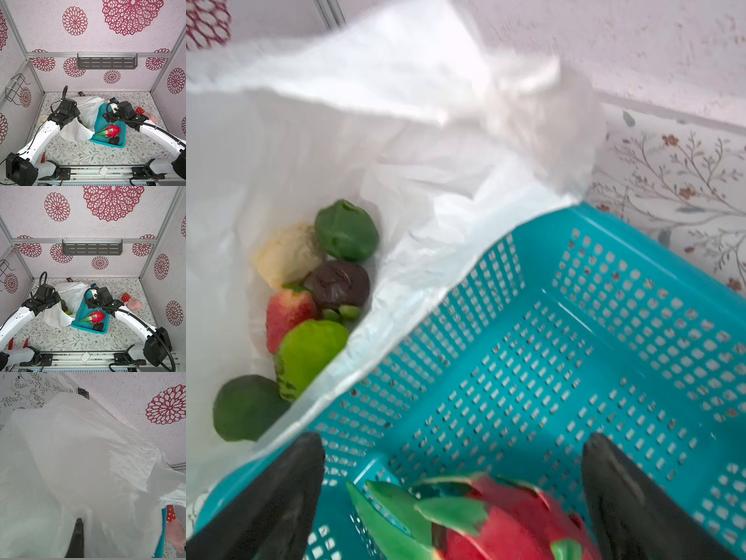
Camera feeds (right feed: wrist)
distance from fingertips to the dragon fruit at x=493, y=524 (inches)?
5.1 in
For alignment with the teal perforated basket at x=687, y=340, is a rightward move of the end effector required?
yes
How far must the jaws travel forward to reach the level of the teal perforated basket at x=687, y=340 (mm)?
125 mm
